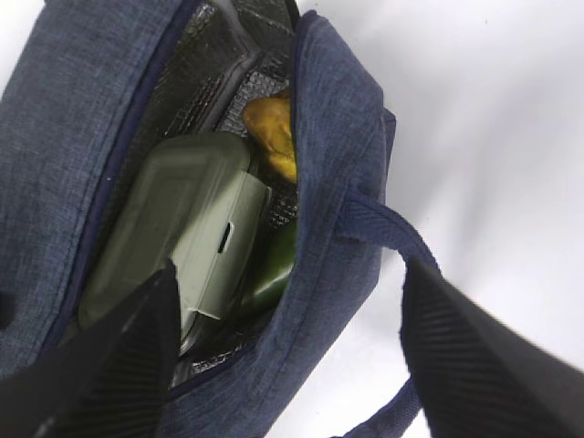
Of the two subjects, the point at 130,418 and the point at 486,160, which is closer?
the point at 130,418

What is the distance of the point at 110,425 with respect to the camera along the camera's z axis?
0.078 m

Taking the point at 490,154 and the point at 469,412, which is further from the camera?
the point at 490,154

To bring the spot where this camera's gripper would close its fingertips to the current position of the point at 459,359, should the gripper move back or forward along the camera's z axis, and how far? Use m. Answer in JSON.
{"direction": "back", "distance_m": 0.035}

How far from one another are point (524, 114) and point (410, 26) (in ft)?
0.334

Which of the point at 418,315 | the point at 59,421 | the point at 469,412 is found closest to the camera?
the point at 59,421

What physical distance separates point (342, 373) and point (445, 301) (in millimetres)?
251

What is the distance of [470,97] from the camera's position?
0.315m

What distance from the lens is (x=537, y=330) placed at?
0.294 metres

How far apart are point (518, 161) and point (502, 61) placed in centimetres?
7.0

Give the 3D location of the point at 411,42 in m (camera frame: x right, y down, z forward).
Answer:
(0.086, -0.117, 0.329)

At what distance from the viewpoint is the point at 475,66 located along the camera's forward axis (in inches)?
12.42

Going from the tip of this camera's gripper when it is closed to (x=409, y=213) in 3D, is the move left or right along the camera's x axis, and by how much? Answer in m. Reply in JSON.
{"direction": "right", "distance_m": 0.084}

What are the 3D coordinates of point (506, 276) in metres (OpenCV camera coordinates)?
(0.142, 0.049, 0.301)

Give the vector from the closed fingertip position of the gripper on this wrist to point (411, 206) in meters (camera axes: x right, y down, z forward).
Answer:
(0.085, -0.023, 0.200)

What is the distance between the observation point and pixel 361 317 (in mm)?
324

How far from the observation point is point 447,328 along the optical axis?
0.300 ft

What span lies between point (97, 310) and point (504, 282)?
0.875 feet

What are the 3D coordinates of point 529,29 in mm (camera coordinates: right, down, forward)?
(161, -118, 308)

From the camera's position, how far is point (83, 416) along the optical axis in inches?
2.66

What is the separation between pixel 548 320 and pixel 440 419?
0.783 ft

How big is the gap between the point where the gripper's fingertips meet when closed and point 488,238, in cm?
22.7

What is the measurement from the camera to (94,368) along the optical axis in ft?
0.243

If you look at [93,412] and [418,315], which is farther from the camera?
[418,315]

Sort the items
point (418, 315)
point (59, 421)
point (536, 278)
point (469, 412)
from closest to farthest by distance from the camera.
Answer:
point (59, 421) < point (469, 412) < point (418, 315) < point (536, 278)

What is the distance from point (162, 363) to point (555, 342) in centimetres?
27.6

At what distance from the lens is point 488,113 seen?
12.24 inches
